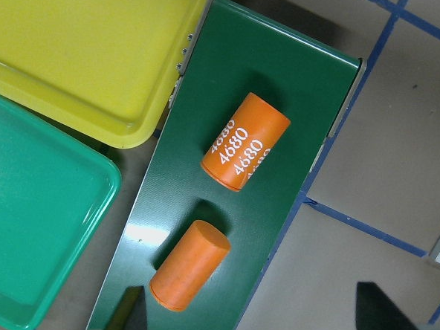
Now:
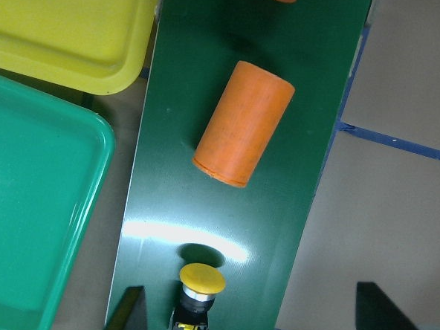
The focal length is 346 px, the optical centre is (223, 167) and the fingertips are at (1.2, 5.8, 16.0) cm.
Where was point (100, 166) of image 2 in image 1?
[106, 201]
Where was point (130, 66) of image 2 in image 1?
[144, 129]
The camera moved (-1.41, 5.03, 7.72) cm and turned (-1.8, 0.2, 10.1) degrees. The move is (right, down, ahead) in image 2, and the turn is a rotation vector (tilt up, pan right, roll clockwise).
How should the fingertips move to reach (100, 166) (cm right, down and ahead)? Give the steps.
In image 1: (106, 201)
Lens distortion: small
Without the rotation = (106, 201) rotated by (1.8, -0.2, -10.1) degrees = (112, 210)
Parallax in y = 210 - 166 = 44 px
Pixels from centre = 210 - 167 = 43 px
Depth = (focal length * move down - pixels from centre * move ahead) / parallax = (346 * 5.03 - 43 * 7.72) / 44 = (1740.38 - 331.96) / 44 = 1408.42 / 44 = 32.0 cm
Right of the camera = (x - centre x) * depth / focal length = (100 - 223) * 32.0 / 346 = -11.4 cm
Down from the camera = (y - centre y) * depth / focal length = (166 - 167) * 32.0 / 346 = -0.1 cm
Offset = (right, down, depth) - fingertips = (-11.4, -0.1, 32.0) - (1.2, 5.8, 16.0) = (-12.6, -5.9, 16.0) cm
Is that point where the fingertips would close? no
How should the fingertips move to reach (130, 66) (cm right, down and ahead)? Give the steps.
In image 1: (144, 129)
Lens distortion: small
Without the rotation = (144, 129) rotated by (1.8, -0.2, -10.1) degrees = (136, 133)
Parallax in y = 133 - 66 = 67 px
Pixels from centre = 133 - 167 = -34 px
Depth = (focal length * move down - pixels from centre * move ahead) / parallax = (346 * 5.03 - (-34) * 7.72) / 67 = (1740.38 - (-262.48)) / 67 = 2002.86 / 67 = 29.9 cm
Right of the camera = (x - centre x) * depth / focal length = (130 - 223) * 29.9 / 346 = -8.0 cm
Down from the camera = (y - centre y) * depth / focal length = (66 - 167) * 29.9 / 346 = -8.7 cm
Offset = (right, down, depth) - fingertips = (-8.0, -8.7, 29.9) - (1.2, 5.8, 16.0) = (-9.2, -14.5, 13.9) cm
Is that point where the fingertips would close? no
